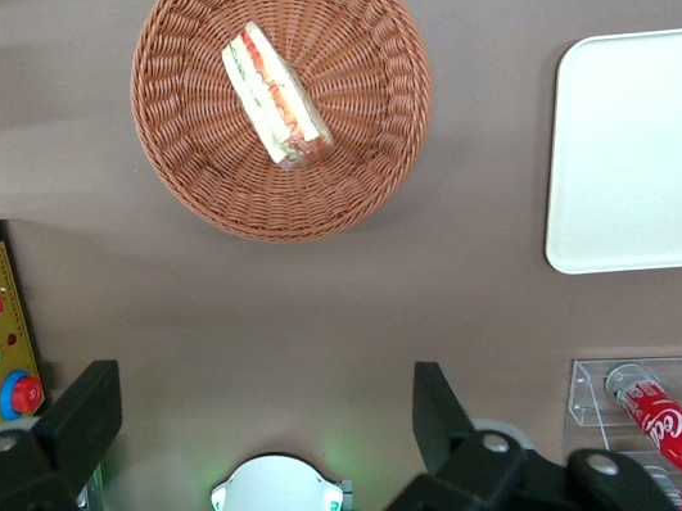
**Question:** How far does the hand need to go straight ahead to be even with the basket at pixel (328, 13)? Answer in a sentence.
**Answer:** The forward distance from the fingertips along the tool axis to the basket is 0.367 m.

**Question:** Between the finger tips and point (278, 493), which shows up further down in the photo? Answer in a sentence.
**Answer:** In the photo, point (278, 493) appears further down.

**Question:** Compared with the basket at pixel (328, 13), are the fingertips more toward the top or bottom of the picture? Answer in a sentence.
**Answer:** The fingertips are closer to the bottom edge than the basket at pixel (328, 13).

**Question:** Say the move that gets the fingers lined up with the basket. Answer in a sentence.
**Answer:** The end effector points straight at the basket after shifting 0.034 m right and 0.189 m up.

